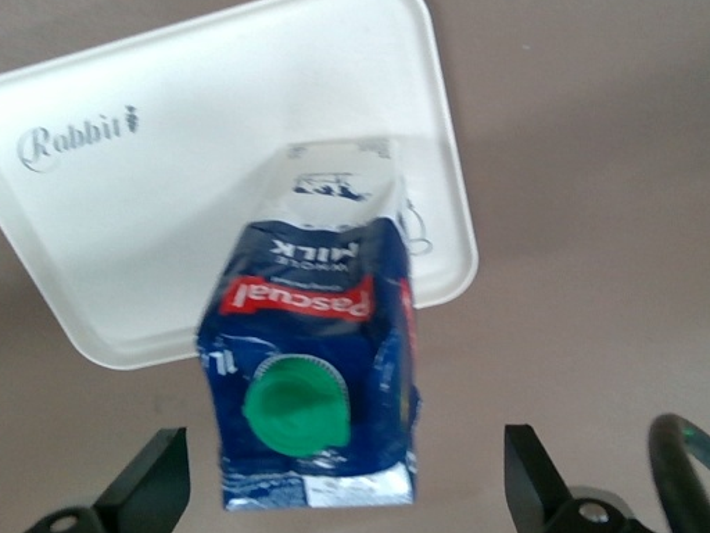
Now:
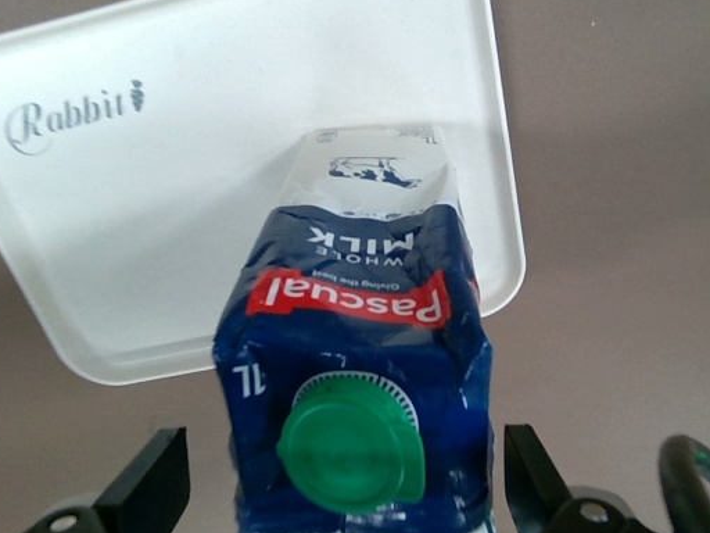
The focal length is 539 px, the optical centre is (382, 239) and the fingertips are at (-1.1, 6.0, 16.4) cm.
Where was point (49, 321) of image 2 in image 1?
[63, 315]
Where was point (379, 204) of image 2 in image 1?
[333, 217]
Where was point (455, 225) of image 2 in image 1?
[390, 236]
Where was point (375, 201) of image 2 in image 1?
[329, 215]
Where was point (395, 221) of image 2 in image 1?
[345, 232]
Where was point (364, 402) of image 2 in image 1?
[305, 377]
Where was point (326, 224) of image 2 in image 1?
[287, 236]
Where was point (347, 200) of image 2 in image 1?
[306, 214]
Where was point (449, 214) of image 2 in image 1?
[386, 226]
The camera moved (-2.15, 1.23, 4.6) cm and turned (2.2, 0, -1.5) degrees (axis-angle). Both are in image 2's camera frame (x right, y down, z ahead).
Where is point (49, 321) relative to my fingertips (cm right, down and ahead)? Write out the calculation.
Same point in image 1: (63, 315)
Lens distortion: small
Corrected for the turn = (63, 315) rotated by (-2.2, 0, 1.5) degrees = (59, 328)
Disparity in x = 59 - 49 = 10 px
Pixels from centre = 59 - 382 = -323 px
Depth = (focal length * move right - pixels from centre * move ahead) / disparity = (539 * (-2.15) - (-323) * 4.6) / 10 = (-1158.85 - (-1485.8)) / 10 = 326.95 / 10 = 32.7 cm
Right of the camera: about -20.4 cm
Down from the camera: about 5.1 cm
Offset = (right, down, depth) - fingertips = (-20.4, 5.1, 32.7) - (-1.1, 6.0, 16.4) = (-19.3, -0.9, 16.3) cm
If I closed now, would that point be between the fingertips? no
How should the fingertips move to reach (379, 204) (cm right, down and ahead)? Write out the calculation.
Same point in image 1: (333, 217)
Lens distortion: small
Corrected for the turn = (333, 217) rotated by (-2.2, 0, 1.5) degrees = (333, 236)
Disparity in x = 333 - 379 = -46 px
Pixels from centre = 333 - 382 = -49 px
Depth = (focal length * move right - pixels from centre * move ahead) / disparity = (539 * (-2.15) - (-49) * 4.6) / (-46) = (-1158.85 - (-225.4)) / (-46) = -933.45 / (-46) = 20.3 cm
Right of the camera = (x - centre x) * depth / focal length = (379 - 382) * 20.3 / 539 = -0.1 cm
Down from the camera = (y - centre y) * depth / focal length = (204 - 239) * 20.3 / 539 = -1.3 cm
Offset = (right, down, depth) - fingertips = (-0.1, -1.3, 20.3) - (-1.1, 6.0, 16.4) = (1.0, -7.3, 3.9) cm
If I closed now, would that point be between the fingertips? no
